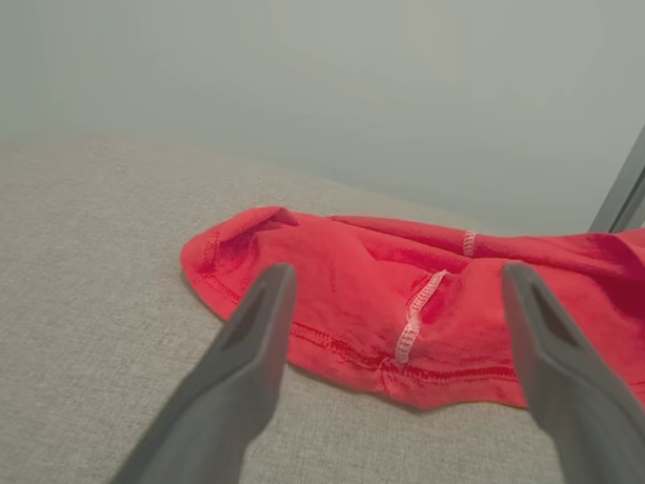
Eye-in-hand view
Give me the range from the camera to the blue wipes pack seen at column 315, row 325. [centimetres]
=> I can't see the blue wipes pack here.
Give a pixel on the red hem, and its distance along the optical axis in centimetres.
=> column 386, row 335, 22.4 centimetres
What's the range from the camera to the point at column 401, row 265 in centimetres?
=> The point at column 401, row 265 sits about 29.3 centimetres away.
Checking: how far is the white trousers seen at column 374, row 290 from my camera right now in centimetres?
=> The camera can't see the white trousers from here.
